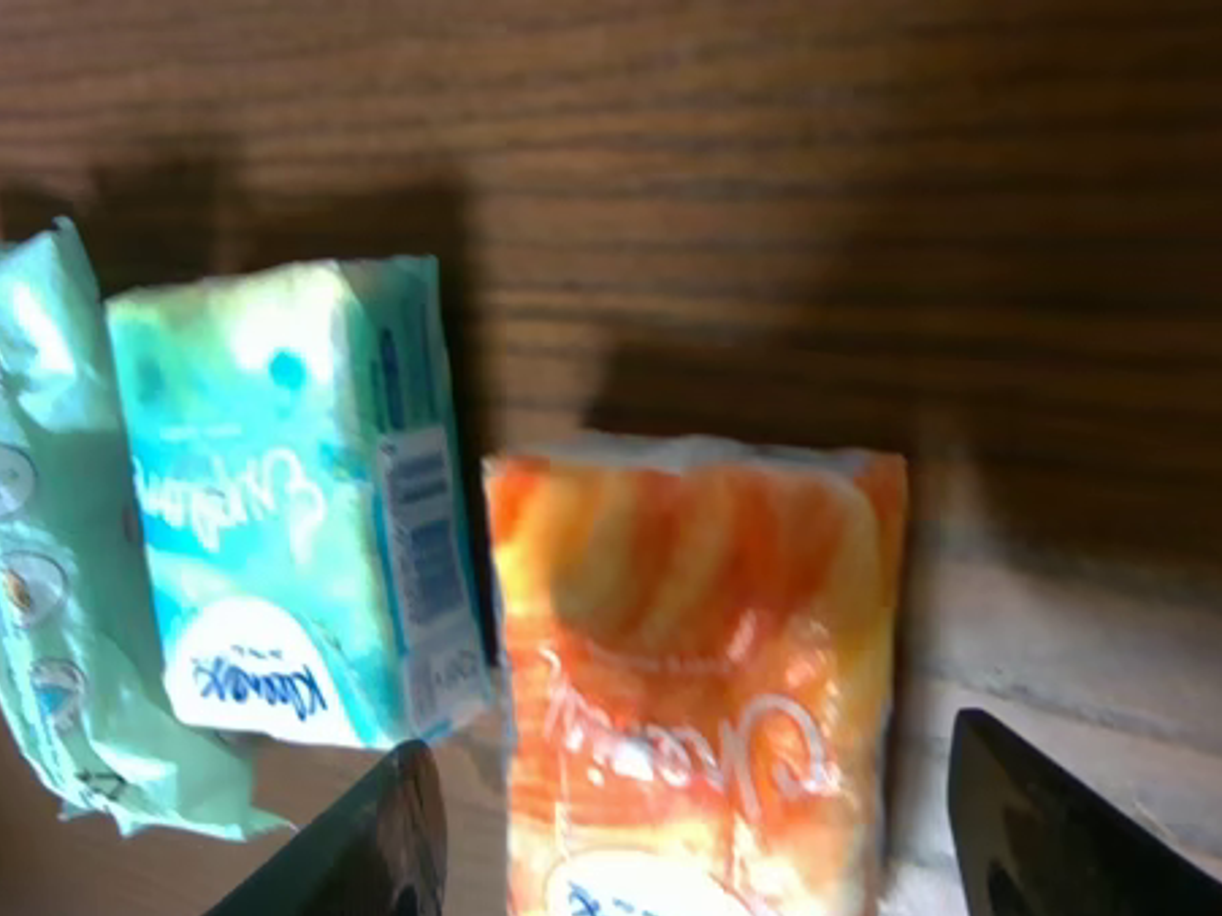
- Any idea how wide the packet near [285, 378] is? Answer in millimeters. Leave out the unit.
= 50
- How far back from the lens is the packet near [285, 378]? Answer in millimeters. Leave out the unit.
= 124
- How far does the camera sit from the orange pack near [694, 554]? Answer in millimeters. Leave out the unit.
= 101
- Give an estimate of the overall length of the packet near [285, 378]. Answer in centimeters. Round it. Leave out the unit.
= 7
